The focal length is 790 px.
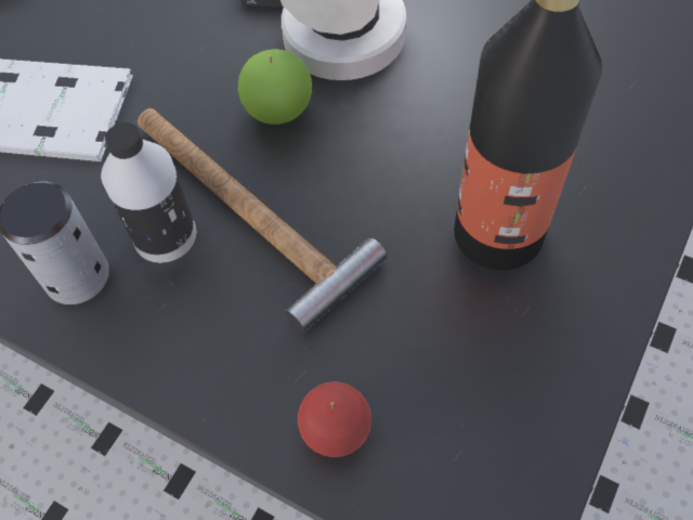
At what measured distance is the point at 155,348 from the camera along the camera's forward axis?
29.17 inches

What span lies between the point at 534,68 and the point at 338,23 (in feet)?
1.103

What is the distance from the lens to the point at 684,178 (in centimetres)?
81.9

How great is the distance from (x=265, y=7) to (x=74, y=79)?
9.76 inches

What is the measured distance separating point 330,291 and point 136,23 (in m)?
0.463

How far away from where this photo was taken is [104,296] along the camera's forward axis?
0.771 m

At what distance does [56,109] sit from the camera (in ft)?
2.898

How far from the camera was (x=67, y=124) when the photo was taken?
87.2cm

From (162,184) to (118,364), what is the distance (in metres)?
0.176

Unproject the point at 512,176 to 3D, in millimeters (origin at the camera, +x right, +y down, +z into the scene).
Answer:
(133, -67, 643)

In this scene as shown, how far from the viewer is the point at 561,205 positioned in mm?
807

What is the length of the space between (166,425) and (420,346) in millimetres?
242

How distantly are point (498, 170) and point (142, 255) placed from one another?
1.192 feet

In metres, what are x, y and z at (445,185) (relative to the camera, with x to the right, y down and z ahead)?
(0.102, -0.077, 0.824)

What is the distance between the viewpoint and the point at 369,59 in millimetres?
879

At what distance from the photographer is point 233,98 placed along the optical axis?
2.940 ft

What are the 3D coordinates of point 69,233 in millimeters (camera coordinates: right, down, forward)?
(-243, -23, 685)

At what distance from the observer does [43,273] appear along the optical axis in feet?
2.327
